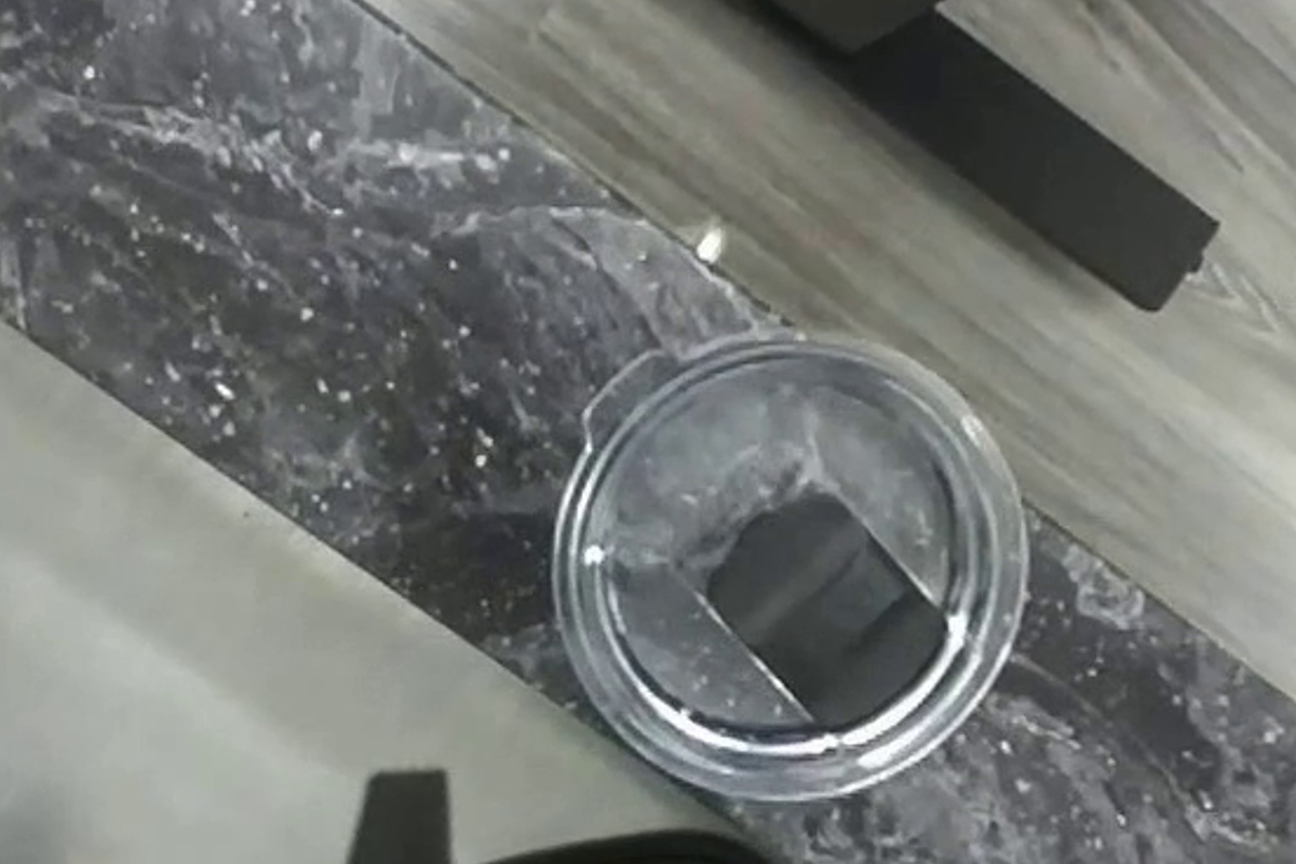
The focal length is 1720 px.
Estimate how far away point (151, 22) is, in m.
0.31
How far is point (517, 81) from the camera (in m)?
1.11
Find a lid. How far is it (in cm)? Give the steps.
Position in the image: (790, 522)
Opposite edges: (555, 569), (1024, 569)
Apparent span = 1024 - 555 = 469 px
Real span ≈ 8.8 cm
Depth = focal length × real span / apparent span = 1720 × 8.8 / 469 = 32.3 cm
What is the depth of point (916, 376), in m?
0.31
